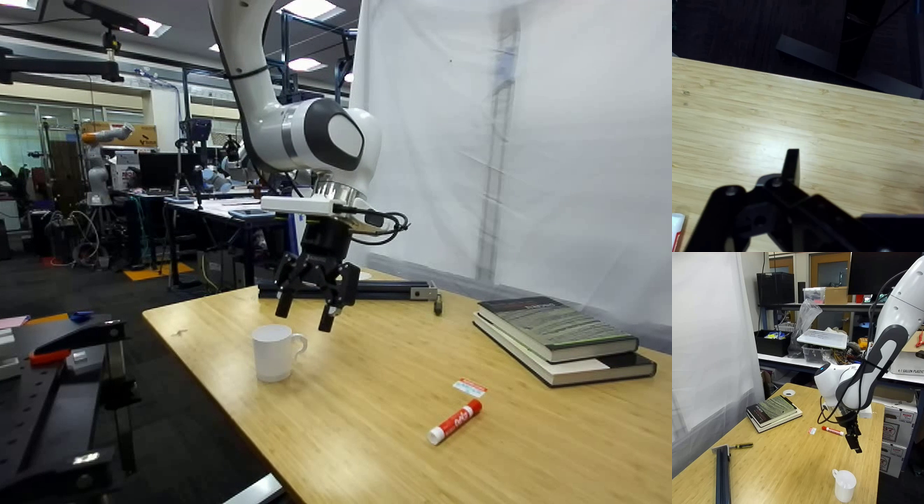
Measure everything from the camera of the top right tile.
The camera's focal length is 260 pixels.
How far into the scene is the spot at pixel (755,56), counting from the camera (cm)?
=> about 117.4 centimetres
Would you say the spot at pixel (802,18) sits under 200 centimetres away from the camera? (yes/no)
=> yes
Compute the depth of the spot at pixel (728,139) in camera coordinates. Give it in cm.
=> about 32.7 centimetres
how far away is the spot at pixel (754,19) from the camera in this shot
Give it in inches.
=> about 47.1 inches
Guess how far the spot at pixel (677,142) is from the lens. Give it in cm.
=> about 33.4 centimetres
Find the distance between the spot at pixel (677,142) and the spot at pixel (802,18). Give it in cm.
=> about 98.6 centimetres
